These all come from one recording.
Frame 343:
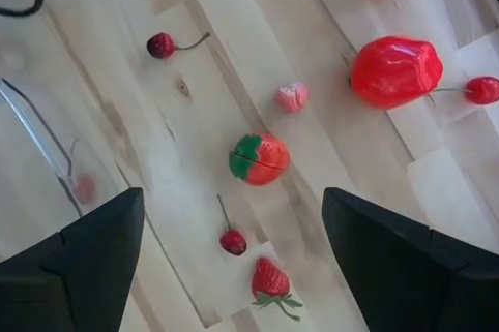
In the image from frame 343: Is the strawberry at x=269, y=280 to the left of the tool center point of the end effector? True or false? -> False
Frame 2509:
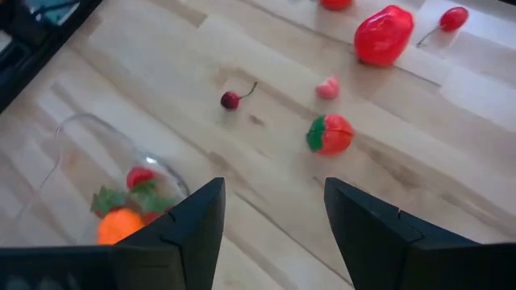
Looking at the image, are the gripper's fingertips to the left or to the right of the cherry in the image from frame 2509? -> Right
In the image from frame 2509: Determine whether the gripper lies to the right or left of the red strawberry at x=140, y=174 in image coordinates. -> Right
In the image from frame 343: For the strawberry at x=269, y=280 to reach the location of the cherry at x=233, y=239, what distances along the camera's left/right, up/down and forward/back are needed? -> Left by 2.9 centimetres, then up by 3.2 centimetres, then forward by 0.8 centimetres
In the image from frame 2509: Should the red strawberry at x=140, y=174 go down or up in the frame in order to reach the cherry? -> Up
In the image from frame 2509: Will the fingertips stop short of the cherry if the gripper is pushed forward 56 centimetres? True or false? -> False
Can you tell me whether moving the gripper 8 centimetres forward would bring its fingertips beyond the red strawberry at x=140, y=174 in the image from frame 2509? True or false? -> False
